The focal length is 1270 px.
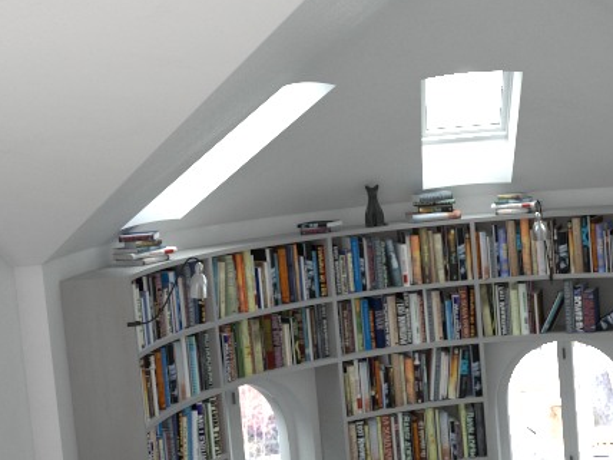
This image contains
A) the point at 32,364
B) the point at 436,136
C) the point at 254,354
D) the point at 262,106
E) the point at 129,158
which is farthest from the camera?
the point at 436,136

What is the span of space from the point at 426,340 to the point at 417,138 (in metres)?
1.36

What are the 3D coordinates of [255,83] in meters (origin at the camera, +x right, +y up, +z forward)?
(-0.20, 0.59, 5.19)

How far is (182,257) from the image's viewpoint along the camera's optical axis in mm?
7052

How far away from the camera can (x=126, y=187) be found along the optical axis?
5402 millimetres

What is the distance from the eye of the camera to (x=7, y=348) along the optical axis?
586cm

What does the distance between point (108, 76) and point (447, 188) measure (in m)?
4.25

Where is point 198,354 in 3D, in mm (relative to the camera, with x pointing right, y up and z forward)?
(-604, -702, 7218)

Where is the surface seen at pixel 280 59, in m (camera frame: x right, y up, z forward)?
(-0.10, 0.66, 4.96)

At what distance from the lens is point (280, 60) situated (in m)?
5.01

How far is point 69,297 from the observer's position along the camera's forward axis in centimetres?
635

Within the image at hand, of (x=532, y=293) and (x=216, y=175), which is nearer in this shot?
(x=216, y=175)

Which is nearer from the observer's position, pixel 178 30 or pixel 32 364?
pixel 178 30

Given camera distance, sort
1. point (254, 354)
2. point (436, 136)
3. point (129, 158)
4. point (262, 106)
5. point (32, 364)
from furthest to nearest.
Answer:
point (436, 136)
point (254, 354)
point (262, 106)
point (32, 364)
point (129, 158)

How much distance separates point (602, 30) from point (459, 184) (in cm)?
194

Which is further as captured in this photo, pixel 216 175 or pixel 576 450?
pixel 576 450

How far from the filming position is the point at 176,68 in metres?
4.19

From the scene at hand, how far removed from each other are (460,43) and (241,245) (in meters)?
1.75

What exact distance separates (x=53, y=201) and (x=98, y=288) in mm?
1127

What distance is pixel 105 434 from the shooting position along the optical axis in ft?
21.0

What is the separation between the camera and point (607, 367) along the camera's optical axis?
106 feet

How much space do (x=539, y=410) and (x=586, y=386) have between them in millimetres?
1389

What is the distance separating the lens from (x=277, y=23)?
3934 mm
